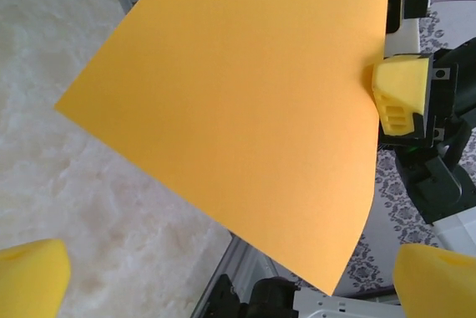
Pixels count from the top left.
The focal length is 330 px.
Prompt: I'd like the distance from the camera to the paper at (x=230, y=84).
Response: approx. 6 inches

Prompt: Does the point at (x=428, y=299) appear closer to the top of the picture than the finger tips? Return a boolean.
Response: false

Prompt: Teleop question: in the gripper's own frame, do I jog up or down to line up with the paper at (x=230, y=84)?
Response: up

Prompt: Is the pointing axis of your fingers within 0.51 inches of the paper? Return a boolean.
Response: false

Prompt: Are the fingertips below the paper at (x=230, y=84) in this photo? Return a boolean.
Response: true

